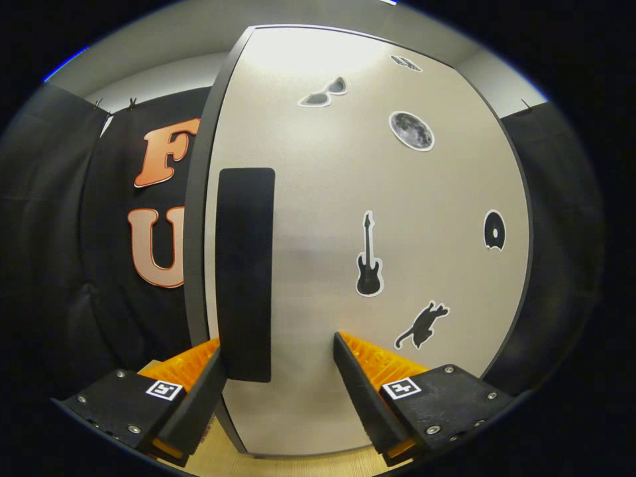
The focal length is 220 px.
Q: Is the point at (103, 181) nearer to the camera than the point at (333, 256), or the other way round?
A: the point at (333, 256)
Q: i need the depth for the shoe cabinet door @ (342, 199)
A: around 15.4 cm
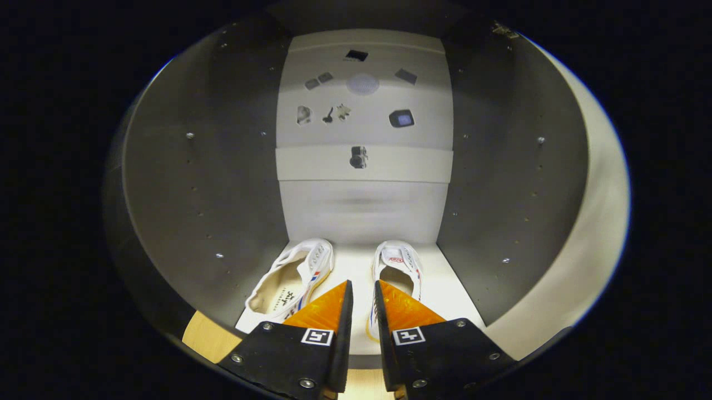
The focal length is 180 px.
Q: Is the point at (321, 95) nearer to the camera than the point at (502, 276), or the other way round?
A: the point at (502, 276)
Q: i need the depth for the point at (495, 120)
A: around 15.9 cm
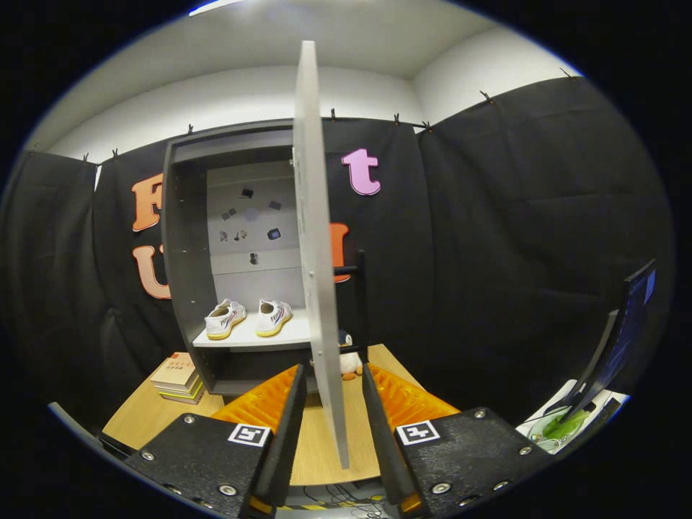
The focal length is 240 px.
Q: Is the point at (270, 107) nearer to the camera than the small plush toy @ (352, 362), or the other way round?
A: the small plush toy @ (352, 362)
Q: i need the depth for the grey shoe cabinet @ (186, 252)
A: around 56.0 cm
